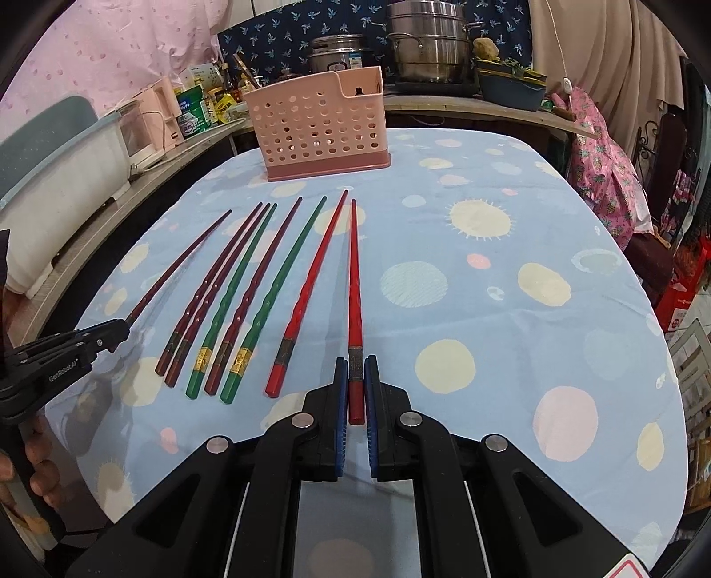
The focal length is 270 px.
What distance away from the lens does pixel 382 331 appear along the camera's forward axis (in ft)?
0.575

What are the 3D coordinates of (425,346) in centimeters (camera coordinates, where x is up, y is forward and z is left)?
(-2.9, 16.3, -4.2)

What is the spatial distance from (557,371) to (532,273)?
8.6 cm

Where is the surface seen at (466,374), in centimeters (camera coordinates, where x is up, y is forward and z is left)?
(-4.3, 14.6, -6.3)

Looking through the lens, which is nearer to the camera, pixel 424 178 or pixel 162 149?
pixel 424 178

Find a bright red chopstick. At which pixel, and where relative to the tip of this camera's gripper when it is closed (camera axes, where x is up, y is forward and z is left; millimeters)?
[354,276], offset (53, 68, 3)

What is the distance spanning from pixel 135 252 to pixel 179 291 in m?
0.203

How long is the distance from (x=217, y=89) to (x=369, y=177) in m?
1.136

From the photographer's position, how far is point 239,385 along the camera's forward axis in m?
0.163

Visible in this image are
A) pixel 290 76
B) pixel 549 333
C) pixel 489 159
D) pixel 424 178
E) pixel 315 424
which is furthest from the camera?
pixel 290 76

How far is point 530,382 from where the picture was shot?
5.24 inches

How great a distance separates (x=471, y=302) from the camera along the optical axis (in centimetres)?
17.9

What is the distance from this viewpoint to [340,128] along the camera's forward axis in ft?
1.027

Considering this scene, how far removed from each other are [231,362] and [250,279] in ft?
0.266

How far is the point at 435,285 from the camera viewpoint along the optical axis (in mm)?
194

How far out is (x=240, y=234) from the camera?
286 mm

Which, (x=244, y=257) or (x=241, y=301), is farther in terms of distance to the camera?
(x=244, y=257)

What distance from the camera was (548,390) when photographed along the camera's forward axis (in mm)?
127
